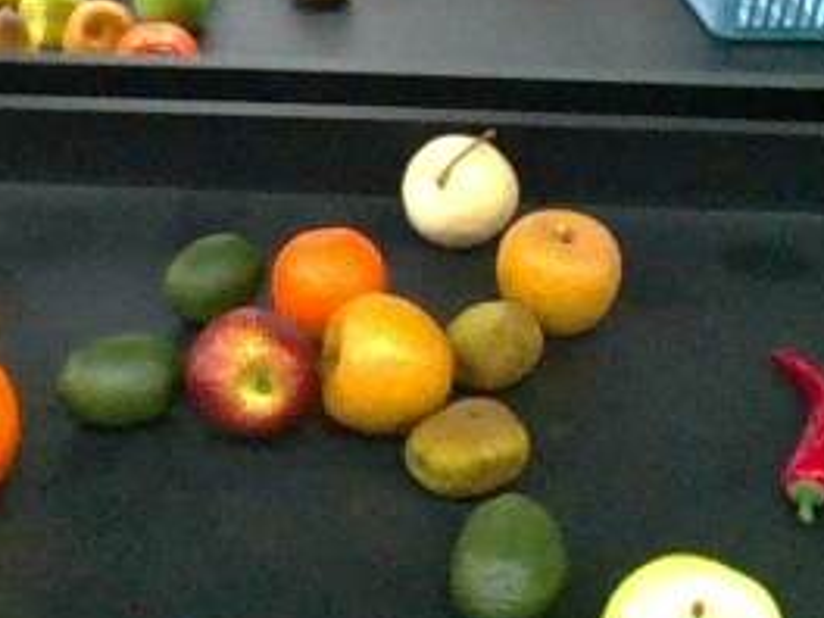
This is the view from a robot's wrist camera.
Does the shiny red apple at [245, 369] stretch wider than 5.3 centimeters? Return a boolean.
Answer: true
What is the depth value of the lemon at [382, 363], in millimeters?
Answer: roughly 734 millimeters
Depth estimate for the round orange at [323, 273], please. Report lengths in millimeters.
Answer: roughly 823 millimeters
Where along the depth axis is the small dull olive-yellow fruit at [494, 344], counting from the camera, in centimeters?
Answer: roughly 79.3 centimeters
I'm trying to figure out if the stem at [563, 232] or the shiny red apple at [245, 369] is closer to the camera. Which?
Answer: the shiny red apple
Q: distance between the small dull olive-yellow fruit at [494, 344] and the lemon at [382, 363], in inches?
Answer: roughly 3.8 inches
